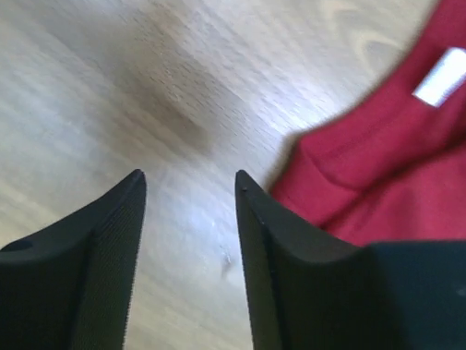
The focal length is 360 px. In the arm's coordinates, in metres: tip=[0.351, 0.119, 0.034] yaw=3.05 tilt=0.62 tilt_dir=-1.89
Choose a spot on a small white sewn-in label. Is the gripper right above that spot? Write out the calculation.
Small white sewn-in label: at (456, 66)
Where the gripper would land: (182, 159)
Error right in the picture: about 0.125 m
Error up in the picture: about 0.043 m
Picture right, in the arm's axes = (cos(yaw), sin(yaw)) = (cos(3.05), sin(3.05)) = (-0.996, 0.091)
Picture up, in the arm's axes = (-sin(yaw), cos(yaw)) = (-0.091, -0.996)
Move = error right * picture right + error up * picture up = 0.125 * (-0.996, 0.091) + 0.043 * (-0.091, -0.996) = (-0.128, -0.031) m
New position = tip + move = (0.351, 0.119) + (-0.128, -0.031) = (0.223, 0.088) m
Distance to move = sqrt((-0.128)^2 + (-0.031)^2) = 0.132 m
Lined up (within 0.02 m)? 0.132 >= 0.02, so no
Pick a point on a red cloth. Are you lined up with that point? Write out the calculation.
Red cloth: at (402, 169)
Where the gripper would land: (182, 159)
Error right in the picture: about 0.111 m
Error up in the picture: about -0.009 m
Picture right, in the arm's axes = (cos(yaw), sin(yaw)) = (cos(3.05), sin(3.05)) = (-0.996, 0.091)
Picture up, in the arm's axes = (-sin(yaw), cos(yaw)) = (-0.091, -0.996)
Move = error right * picture right + error up * picture up = 0.111 * (-0.996, 0.091) + (-0.009) * (-0.091, -0.996) = (-0.110, 0.019) m
New position = tip + move = (0.351, 0.119) + (-0.110, 0.019) = (0.241, 0.138) m
Distance to move = sqrt((-0.110)^2 + 0.019^2) = 0.112 m
Lined up (within 0.02 m)? 0.112 >= 0.02, so no
